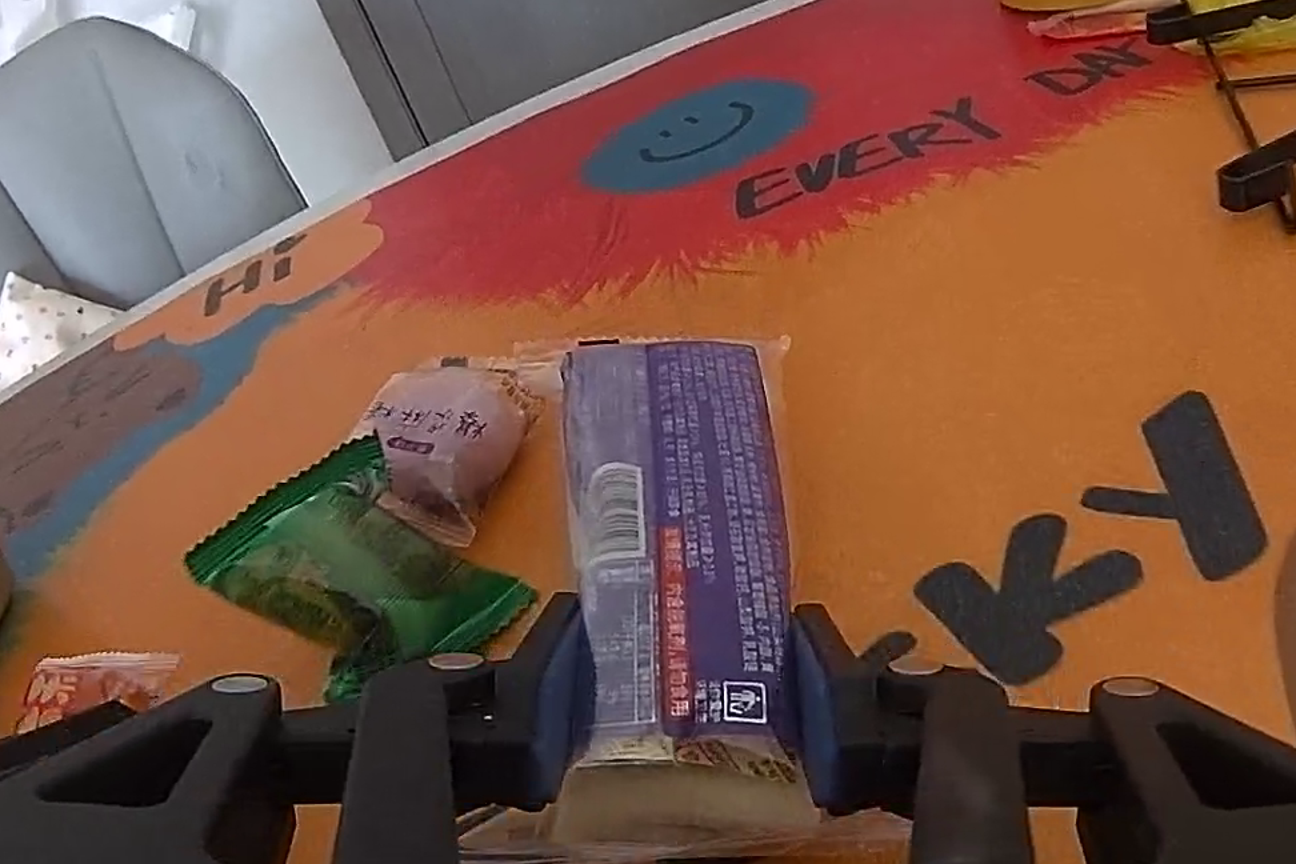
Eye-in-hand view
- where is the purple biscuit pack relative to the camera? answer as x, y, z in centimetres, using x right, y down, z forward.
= [-0.2, 1.5, 15.0]
